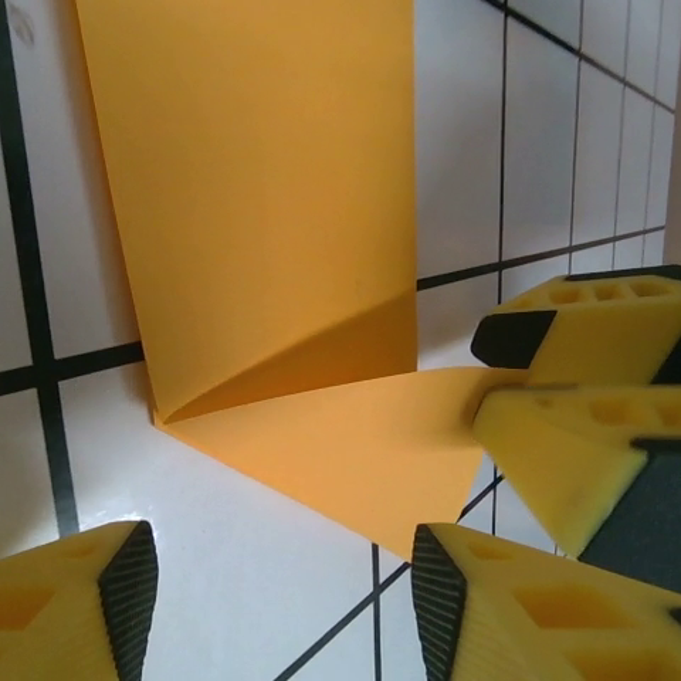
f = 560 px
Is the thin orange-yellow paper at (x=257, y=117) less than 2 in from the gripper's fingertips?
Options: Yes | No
No
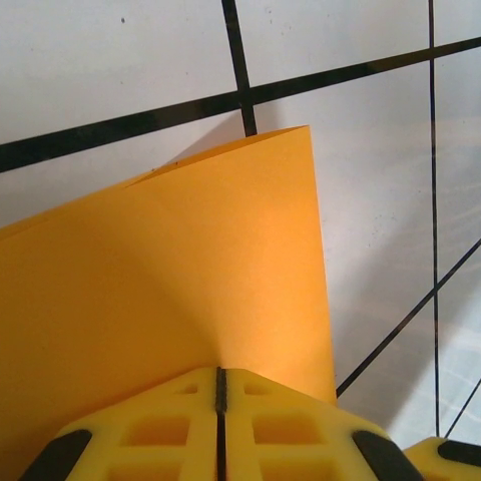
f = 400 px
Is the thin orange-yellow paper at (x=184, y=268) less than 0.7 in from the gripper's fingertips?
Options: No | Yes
No
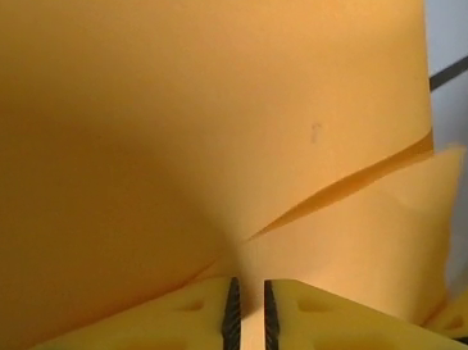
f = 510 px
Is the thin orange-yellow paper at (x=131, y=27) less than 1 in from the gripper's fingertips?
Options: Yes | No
No
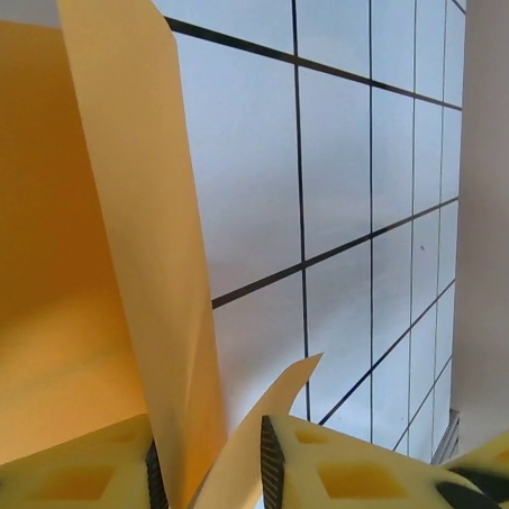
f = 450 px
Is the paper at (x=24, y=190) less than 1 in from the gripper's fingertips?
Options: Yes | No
No
